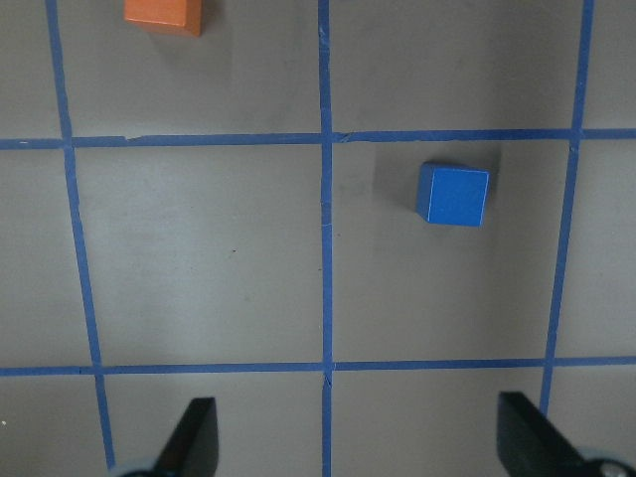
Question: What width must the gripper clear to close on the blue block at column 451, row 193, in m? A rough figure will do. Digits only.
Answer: 0.06

